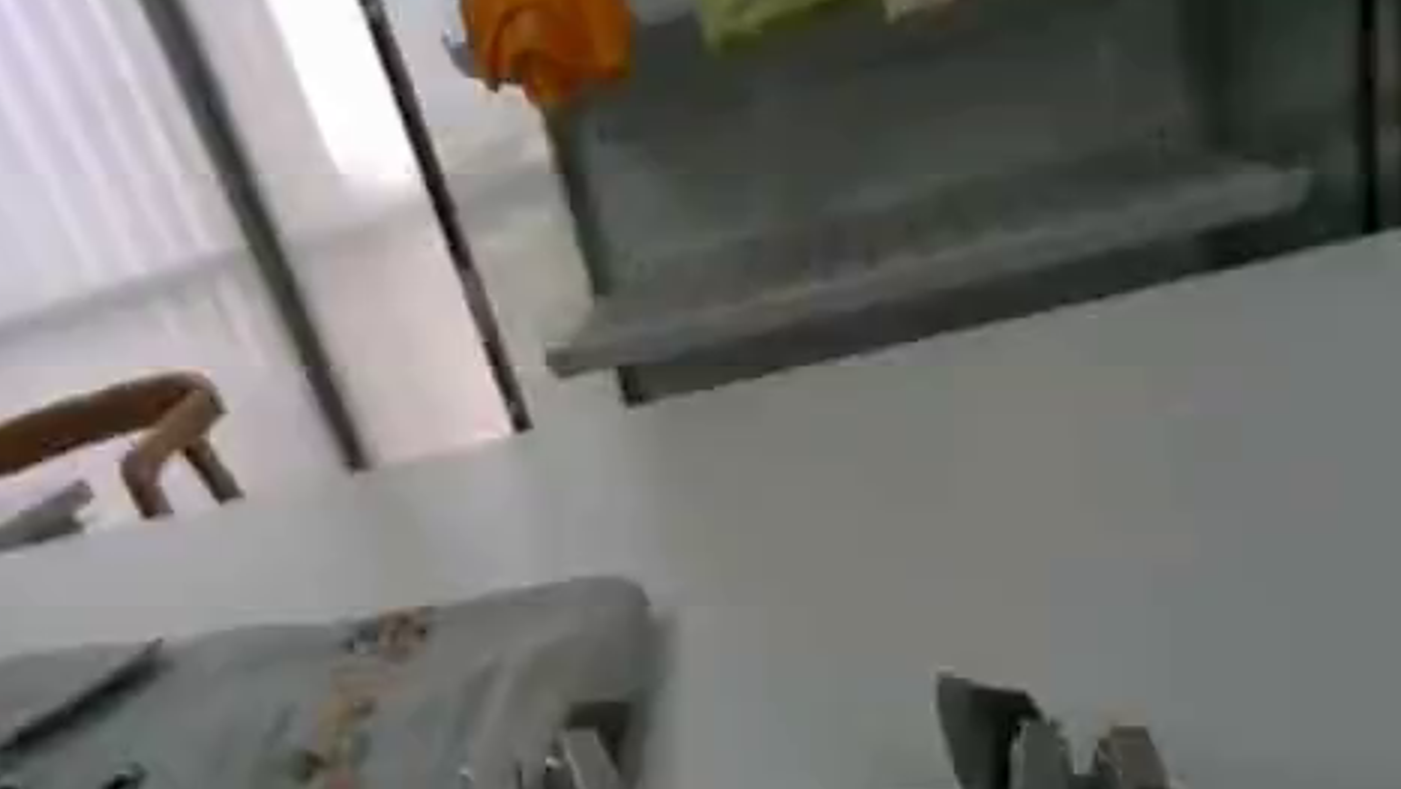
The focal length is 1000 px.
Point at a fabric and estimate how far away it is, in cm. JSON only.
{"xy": [544, 13], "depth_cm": 107.6}
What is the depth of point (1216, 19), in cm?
130.9
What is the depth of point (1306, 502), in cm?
34.8
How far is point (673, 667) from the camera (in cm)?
36.0
